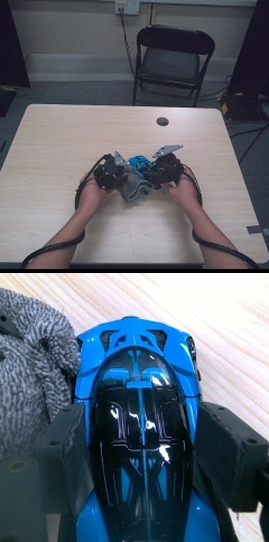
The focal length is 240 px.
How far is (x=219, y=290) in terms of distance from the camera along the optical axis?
0.192 m

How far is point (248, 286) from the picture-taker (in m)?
0.196

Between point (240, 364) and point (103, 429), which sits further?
point (240, 364)

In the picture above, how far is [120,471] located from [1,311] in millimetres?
109

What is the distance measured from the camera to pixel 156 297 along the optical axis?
0.186 metres

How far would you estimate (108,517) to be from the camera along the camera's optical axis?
0.261 ft

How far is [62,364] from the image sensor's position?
0.112 meters

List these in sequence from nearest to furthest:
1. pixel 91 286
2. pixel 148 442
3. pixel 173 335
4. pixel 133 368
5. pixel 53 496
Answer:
pixel 53 496 < pixel 148 442 < pixel 133 368 < pixel 173 335 < pixel 91 286

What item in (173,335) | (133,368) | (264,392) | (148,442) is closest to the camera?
(148,442)

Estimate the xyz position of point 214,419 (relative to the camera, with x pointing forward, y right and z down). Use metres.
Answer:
(0.081, 0.026, 0.004)

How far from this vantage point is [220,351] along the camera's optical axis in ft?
0.542

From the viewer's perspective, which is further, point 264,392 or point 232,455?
point 264,392

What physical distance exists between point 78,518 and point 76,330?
12.7cm

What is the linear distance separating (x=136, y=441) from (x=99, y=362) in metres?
0.048

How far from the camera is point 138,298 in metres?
0.184

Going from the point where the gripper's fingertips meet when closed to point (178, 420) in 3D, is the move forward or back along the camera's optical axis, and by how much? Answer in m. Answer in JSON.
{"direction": "back", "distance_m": 0.020}

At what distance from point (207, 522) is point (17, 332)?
121mm

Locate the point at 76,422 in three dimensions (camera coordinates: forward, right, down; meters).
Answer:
(0.079, -0.019, 0.005)

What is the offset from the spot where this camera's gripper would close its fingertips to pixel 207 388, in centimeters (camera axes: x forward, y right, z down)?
(3.9, 4.3, -1.8)

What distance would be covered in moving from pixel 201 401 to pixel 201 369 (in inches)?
2.43

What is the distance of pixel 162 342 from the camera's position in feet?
0.415

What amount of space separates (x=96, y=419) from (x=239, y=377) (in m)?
0.105

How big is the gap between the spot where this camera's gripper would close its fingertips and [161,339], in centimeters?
4.6

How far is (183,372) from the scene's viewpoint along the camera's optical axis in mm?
111

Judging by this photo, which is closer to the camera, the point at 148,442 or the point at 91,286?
the point at 148,442

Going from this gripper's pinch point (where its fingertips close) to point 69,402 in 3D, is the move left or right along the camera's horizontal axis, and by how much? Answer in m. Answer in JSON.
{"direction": "left", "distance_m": 0.032}

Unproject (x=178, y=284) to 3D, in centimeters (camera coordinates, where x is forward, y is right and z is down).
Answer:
(19.3, 3.5, -9.7)
